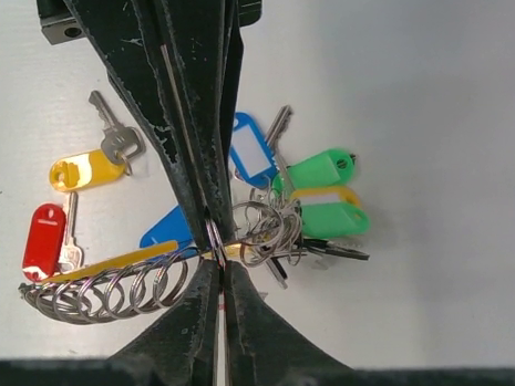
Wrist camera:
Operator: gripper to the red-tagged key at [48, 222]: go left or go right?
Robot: left
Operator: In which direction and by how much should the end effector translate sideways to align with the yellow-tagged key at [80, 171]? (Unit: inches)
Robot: left 3.5 inches
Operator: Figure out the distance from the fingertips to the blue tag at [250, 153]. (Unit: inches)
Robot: 5.6 inches
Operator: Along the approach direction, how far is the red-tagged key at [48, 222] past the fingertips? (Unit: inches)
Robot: 4.0 inches
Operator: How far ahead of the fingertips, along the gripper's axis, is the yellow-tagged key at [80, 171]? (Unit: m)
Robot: 0.127 meters
